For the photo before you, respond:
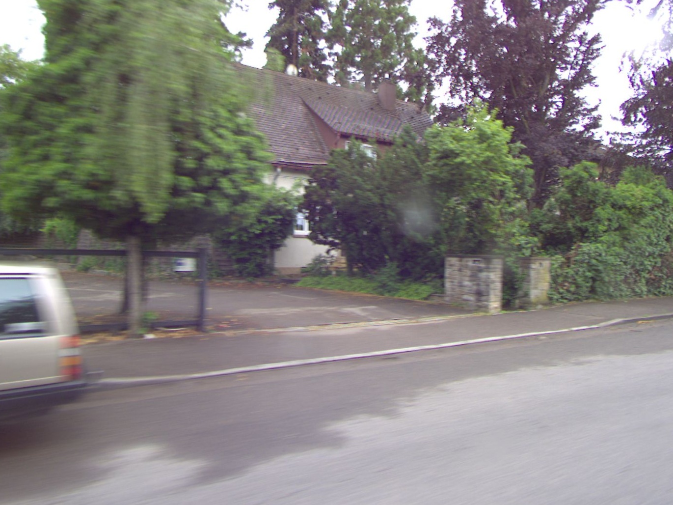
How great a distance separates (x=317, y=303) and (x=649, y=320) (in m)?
7.63

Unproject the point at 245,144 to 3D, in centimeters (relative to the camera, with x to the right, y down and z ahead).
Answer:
(-151, -172, 790)

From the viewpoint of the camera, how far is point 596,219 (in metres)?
14.8

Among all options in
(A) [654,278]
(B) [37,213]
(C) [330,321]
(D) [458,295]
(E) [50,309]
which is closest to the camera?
(E) [50,309]

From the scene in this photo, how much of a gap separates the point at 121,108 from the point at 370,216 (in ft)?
27.3

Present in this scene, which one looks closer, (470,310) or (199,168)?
(199,168)

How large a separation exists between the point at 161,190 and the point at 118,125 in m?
1.49

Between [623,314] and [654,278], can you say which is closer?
[623,314]

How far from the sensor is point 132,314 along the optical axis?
7.66 m

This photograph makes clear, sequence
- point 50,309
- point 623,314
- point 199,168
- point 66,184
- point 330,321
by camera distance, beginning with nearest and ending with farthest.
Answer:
1. point 50,309
2. point 66,184
3. point 199,168
4. point 330,321
5. point 623,314

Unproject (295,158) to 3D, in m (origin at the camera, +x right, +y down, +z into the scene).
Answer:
(-1.67, -3.66, 19.50)

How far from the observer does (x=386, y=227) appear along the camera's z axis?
1426 centimetres

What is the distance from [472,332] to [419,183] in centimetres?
472

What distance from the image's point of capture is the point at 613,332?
9.66 metres

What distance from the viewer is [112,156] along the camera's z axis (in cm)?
653

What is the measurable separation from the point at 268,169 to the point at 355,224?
6441 millimetres

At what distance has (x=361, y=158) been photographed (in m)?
14.9

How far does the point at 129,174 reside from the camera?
21.1 feet

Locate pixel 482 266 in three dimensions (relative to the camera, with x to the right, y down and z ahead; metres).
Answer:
(3.64, 0.34, 12.27)

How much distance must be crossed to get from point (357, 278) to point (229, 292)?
418cm

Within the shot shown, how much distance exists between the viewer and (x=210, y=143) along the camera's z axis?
706cm

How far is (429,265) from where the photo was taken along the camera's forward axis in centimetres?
1402
